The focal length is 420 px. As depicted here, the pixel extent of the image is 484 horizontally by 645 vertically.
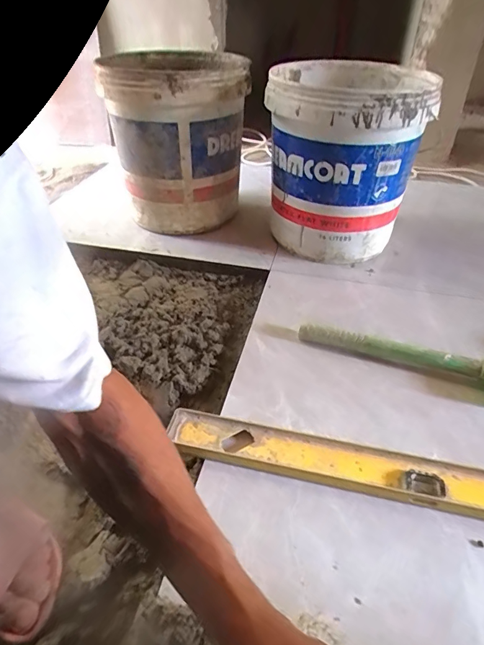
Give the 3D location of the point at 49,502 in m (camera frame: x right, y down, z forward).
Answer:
(-0.243, 0.227, 0.529)

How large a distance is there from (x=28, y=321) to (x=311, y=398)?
0.415m

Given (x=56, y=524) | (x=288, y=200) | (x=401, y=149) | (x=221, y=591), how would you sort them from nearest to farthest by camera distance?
(x=221, y=591), (x=56, y=524), (x=401, y=149), (x=288, y=200)

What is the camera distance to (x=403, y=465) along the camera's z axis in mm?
491

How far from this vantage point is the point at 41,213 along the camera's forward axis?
26.2 centimetres

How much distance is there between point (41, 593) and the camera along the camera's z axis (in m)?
0.418

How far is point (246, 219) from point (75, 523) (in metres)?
0.707

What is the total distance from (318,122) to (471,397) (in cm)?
48.0

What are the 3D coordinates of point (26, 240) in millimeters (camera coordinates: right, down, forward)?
(-129, -49, 250)

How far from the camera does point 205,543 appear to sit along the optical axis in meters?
0.283

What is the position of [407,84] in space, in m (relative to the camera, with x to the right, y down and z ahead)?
(0.309, -0.445, 0.780)

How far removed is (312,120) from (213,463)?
541 mm

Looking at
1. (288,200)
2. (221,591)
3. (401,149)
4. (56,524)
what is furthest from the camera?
(288,200)

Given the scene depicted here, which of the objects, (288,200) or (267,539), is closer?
(267,539)

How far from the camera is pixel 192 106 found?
764 millimetres

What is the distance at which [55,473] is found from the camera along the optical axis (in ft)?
1.803

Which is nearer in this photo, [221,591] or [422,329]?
[221,591]

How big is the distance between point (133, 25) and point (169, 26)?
15.7 centimetres

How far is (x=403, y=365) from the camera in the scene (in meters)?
0.632

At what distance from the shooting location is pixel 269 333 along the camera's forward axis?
69.1 cm

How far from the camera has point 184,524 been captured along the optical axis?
11.39 inches

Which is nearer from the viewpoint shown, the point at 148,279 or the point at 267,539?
the point at 267,539

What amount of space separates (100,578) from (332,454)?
284 millimetres
